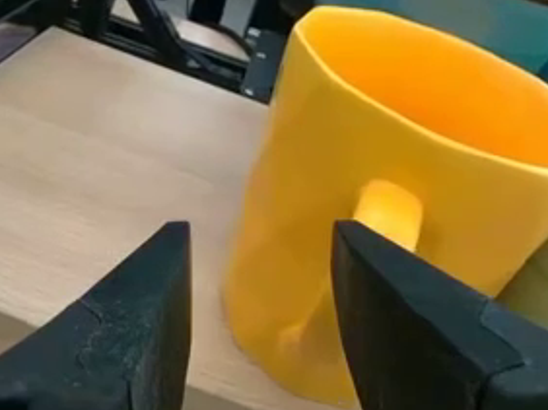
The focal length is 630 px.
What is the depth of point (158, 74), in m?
0.34
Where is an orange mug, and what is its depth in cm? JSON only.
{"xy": [409, 173], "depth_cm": 14.0}
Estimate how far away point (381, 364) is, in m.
0.08
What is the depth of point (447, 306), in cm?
7.2
